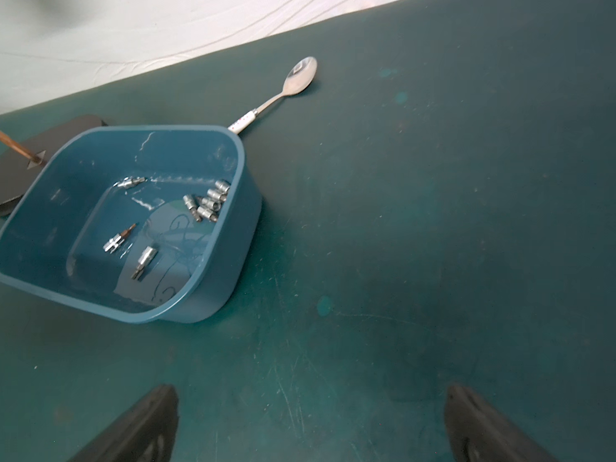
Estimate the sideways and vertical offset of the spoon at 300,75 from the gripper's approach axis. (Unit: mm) Left: 5 millimeters, up: 108 millimeters.
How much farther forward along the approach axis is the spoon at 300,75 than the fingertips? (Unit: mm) Approximately 330 millimeters.
